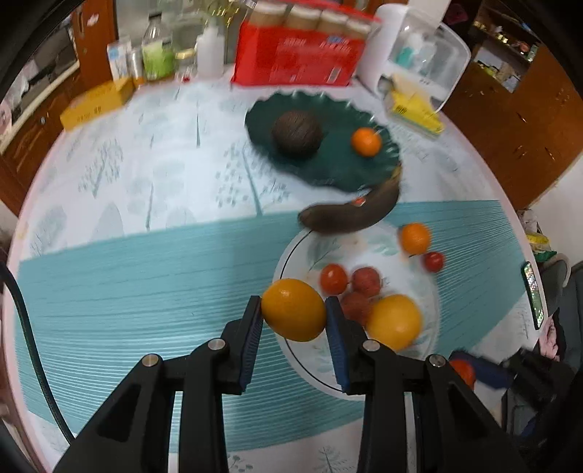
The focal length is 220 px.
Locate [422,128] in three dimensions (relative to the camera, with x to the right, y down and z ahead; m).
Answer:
(0.299, -0.266, 0.391)

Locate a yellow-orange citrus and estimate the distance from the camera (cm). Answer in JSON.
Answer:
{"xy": [293, 310], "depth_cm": 9.9}

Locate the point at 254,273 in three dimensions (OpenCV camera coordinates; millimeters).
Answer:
(-34, 25, 208)

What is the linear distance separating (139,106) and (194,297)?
0.414 metres

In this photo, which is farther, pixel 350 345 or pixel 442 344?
pixel 442 344

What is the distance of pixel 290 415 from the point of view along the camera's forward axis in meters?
0.155

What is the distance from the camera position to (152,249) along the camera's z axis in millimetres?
200

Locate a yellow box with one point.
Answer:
(97, 106)

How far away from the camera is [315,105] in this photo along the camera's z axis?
343mm

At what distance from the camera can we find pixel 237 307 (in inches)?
7.56

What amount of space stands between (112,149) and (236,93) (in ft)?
0.826

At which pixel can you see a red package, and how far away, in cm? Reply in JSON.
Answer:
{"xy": [297, 62], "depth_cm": 33.4}

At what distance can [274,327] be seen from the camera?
104mm

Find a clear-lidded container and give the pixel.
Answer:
[423,55]

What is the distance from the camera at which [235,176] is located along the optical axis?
10.08 inches

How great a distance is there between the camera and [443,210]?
0.299 metres

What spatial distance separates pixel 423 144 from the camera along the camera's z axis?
1.249 feet

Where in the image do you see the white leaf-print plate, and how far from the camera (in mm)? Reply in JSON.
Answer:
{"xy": [292, 251], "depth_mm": 225}

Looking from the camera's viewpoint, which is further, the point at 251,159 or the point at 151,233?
the point at 251,159

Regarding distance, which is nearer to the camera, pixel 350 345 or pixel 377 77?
pixel 350 345

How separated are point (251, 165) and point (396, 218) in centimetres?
19.9

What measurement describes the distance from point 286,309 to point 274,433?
0.144 metres
